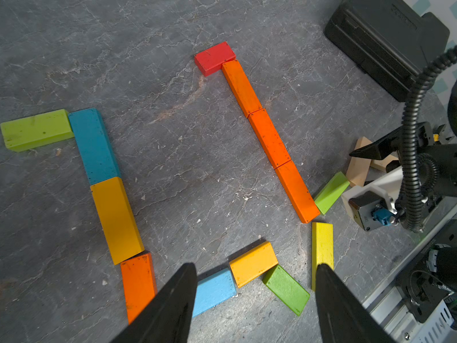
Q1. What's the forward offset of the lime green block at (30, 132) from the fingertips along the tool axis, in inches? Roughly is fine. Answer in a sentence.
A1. Depth-wise, along the approach, the lime green block at (30, 132) lies in front of the fingers by 6 inches.

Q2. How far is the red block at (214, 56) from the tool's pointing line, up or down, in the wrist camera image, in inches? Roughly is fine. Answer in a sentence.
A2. To bring the jaws onto the red block at (214, 56) vertically in the wrist view, the gripper should travel 4 inches up.

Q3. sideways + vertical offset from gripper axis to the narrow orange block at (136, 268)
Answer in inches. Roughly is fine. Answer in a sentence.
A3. In the gripper frame, pointing the fingers straight at the narrow orange block at (136, 268) calls for a shift of 5 inches to the left and 4 inches down.

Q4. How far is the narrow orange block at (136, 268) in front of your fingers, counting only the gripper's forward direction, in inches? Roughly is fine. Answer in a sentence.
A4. The along-axis distance from the fingertips to the narrow orange block at (136, 268) works out to 3 inches.

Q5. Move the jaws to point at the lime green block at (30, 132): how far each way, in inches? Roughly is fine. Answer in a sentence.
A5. In the plane normal to the approach direction, the tool must move to align with the lime green block at (30, 132) by 10 inches to the left and 1 inch up.

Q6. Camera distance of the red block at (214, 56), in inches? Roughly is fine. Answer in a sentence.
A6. By my estimate, the red block at (214, 56) is 12 inches from the camera.

